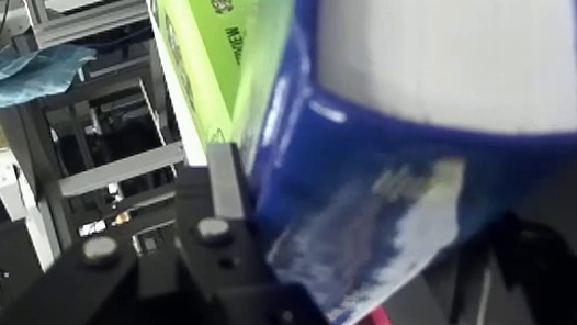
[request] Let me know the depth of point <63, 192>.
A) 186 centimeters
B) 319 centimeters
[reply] B)
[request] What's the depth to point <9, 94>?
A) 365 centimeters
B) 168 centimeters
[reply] B)
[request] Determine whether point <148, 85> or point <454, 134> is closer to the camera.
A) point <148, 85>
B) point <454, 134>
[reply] B)
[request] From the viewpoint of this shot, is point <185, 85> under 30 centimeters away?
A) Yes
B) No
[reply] B)
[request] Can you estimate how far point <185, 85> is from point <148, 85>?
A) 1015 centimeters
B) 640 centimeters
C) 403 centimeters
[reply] C)
